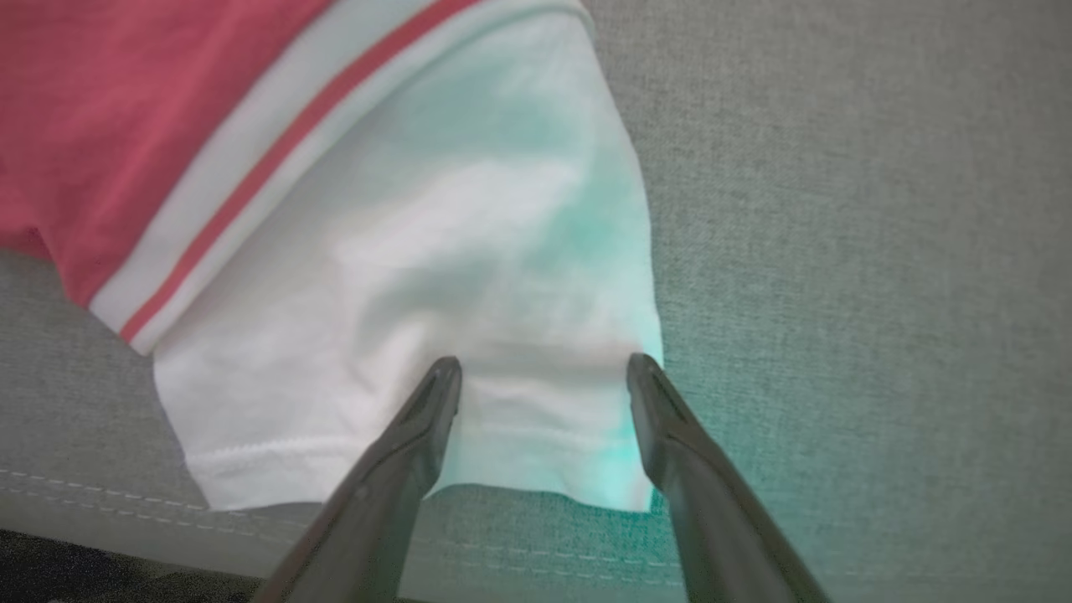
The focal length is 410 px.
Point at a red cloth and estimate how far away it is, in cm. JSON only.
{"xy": [128, 72], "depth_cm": 8.4}
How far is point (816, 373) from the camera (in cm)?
10.1
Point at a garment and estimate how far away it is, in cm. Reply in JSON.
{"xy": [399, 220], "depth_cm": 9.4}
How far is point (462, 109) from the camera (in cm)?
8.6
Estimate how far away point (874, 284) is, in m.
0.104
